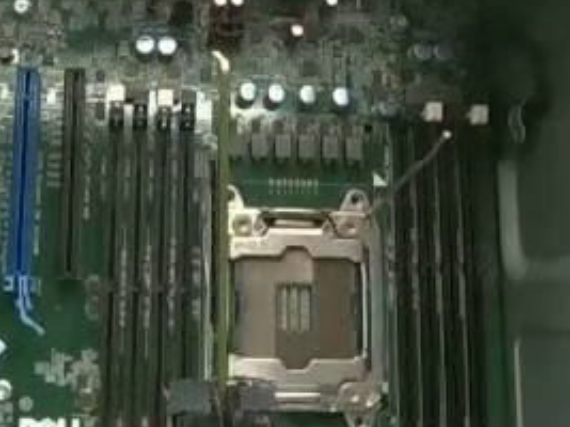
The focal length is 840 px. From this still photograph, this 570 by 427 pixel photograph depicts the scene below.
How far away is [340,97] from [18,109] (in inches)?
5.53

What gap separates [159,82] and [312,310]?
119mm

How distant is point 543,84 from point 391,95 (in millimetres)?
65

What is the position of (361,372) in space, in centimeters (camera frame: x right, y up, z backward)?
(3.1, -6.6, -36.3)

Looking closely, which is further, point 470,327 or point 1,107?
point 470,327

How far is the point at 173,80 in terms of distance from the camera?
0.369 meters

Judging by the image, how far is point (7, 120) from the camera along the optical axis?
35.2 centimetres

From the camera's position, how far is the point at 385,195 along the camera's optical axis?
14.97 inches

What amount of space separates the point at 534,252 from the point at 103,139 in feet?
0.615

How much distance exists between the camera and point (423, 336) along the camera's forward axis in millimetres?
373

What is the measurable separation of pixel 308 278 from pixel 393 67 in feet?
0.344

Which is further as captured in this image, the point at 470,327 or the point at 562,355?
the point at 470,327

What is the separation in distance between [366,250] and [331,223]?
1.9 cm

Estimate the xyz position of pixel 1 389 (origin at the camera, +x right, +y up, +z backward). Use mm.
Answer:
(-116, -72, -338)

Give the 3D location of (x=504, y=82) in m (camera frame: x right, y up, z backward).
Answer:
(0.097, 0.059, -0.384)

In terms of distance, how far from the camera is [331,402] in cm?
36.0

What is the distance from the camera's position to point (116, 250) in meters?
0.353

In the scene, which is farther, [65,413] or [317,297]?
[317,297]

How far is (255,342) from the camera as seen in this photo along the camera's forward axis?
0.358 m

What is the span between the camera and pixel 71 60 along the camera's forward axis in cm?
36.1

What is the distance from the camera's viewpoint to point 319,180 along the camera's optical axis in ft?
1.230
